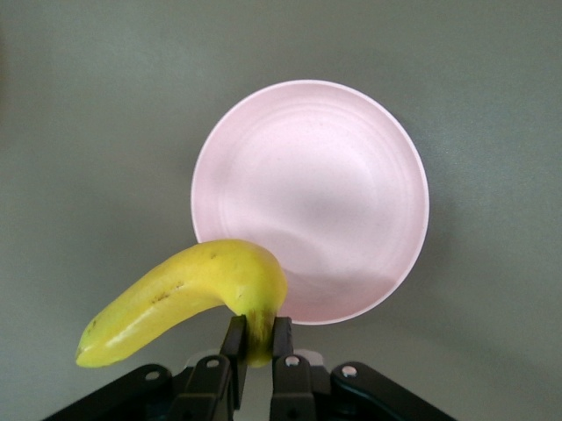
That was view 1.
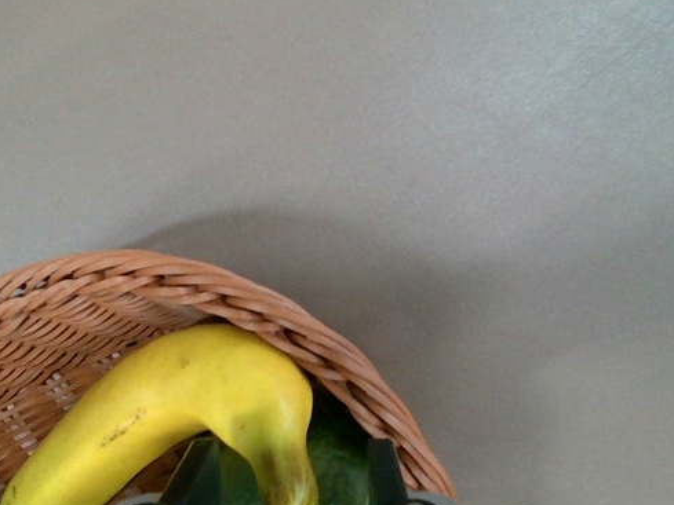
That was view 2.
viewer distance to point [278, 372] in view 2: 16.3 centimeters
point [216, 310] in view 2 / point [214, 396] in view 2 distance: 2.8 centimeters
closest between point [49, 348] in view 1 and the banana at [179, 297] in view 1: the banana at [179, 297] in view 1
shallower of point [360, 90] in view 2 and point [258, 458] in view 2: point [258, 458] in view 2
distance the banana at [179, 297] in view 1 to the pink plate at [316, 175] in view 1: 15.4 centimeters
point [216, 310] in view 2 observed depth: 17.6 centimeters
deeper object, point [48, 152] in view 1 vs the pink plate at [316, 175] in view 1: point [48, 152] in view 1
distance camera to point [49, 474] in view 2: 20.2 centimeters
